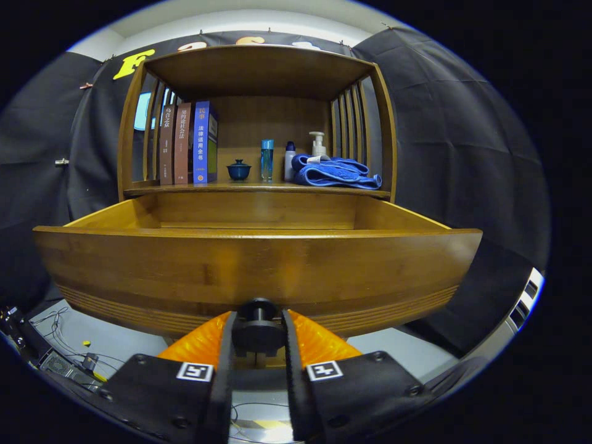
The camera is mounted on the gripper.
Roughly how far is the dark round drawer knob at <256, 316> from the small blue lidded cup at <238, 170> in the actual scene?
0.517 metres
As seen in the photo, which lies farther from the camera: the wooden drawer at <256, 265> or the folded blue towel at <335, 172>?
the folded blue towel
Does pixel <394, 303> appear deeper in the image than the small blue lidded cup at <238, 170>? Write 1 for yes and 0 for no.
0
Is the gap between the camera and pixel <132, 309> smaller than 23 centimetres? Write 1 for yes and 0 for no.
1
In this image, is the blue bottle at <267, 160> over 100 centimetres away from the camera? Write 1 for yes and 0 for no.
0
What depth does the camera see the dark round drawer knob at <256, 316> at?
0.127 metres
